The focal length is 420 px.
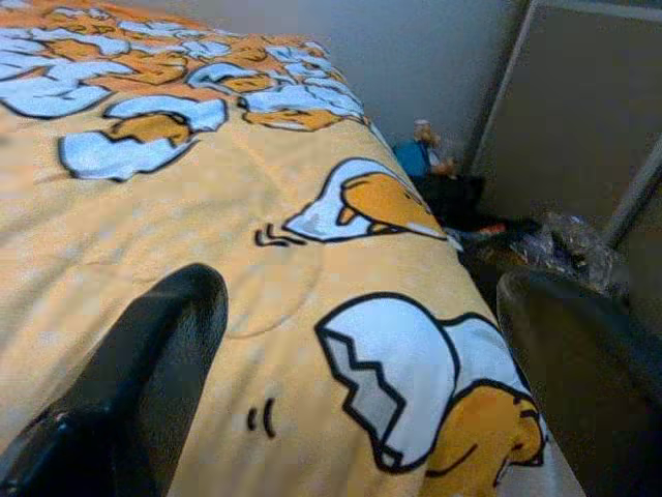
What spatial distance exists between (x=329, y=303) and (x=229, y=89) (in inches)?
18.48

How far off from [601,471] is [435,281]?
0.865 ft

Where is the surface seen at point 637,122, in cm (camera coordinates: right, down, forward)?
(64.3, -25.8, 88.9)

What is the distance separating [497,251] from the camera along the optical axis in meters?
1.038

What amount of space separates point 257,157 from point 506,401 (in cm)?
32.0

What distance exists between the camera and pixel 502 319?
0.345 feet

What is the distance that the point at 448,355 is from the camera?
0.286m

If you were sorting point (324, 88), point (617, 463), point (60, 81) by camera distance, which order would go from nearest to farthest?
point (617, 463), point (60, 81), point (324, 88)

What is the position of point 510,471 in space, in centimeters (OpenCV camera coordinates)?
(13.0, 16.5, 30.9)

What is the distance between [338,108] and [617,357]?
2.053ft

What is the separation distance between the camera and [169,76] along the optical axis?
66.3 cm

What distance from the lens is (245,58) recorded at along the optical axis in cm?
83.3

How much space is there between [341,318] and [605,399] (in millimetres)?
222

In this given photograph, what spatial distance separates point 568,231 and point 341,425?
0.922 m

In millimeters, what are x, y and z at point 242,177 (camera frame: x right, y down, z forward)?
(-86, -65, 408)

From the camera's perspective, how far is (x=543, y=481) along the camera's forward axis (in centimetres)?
33.0

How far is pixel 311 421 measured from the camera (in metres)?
0.253

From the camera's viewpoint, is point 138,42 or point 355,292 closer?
point 355,292

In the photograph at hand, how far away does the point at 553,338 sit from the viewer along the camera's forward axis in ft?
0.272

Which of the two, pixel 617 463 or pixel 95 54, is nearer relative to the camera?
pixel 617 463

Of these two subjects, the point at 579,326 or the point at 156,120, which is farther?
the point at 156,120

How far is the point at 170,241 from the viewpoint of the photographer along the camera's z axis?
318 millimetres

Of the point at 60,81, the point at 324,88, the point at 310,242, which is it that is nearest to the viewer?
the point at 310,242
